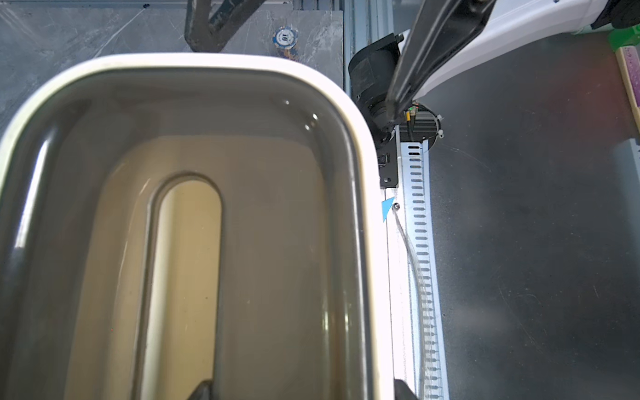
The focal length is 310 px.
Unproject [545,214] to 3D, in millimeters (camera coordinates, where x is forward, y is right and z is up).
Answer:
(499, 348, -23)

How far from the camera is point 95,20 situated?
577mm

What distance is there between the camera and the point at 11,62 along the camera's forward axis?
0.547 meters

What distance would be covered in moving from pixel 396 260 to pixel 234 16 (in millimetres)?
386

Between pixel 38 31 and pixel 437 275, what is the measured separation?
2.660 feet

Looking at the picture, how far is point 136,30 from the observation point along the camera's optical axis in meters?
0.572

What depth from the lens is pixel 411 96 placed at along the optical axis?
0.132m

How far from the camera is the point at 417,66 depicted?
0.403 ft

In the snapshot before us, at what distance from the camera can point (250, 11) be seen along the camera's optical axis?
0.178 metres

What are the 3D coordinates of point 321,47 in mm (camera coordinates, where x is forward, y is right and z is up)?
(573, 1, 252)

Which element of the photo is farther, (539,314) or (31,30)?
(31,30)

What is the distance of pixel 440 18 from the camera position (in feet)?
0.392

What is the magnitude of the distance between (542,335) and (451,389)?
15.1 cm

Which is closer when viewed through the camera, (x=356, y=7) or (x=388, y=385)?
(x=388, y=385)

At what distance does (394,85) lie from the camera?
5.02 inches

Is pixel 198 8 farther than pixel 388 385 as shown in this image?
Yes

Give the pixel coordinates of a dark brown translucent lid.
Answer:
[282,237]

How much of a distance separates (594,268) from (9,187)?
2.100 feet
